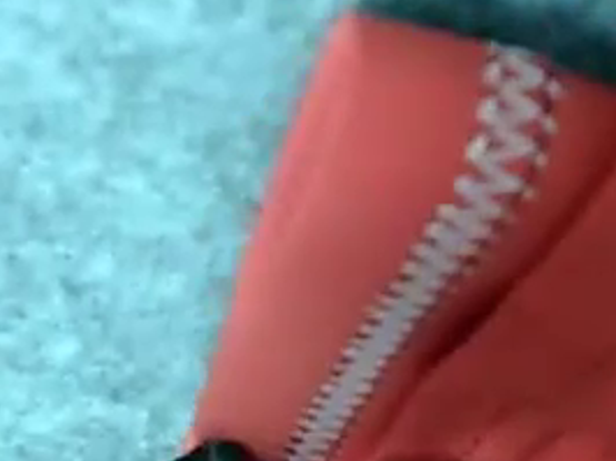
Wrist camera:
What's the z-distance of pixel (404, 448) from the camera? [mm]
Roughly 108 mm from the viewpoint.

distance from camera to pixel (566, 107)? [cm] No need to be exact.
About 8 cm.

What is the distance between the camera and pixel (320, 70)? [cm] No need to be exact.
9 cm or so.

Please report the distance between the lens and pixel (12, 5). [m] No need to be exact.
0.08 m from the camera.

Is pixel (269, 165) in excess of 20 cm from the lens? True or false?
False.

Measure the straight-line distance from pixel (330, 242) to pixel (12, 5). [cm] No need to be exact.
roughly 3 cm

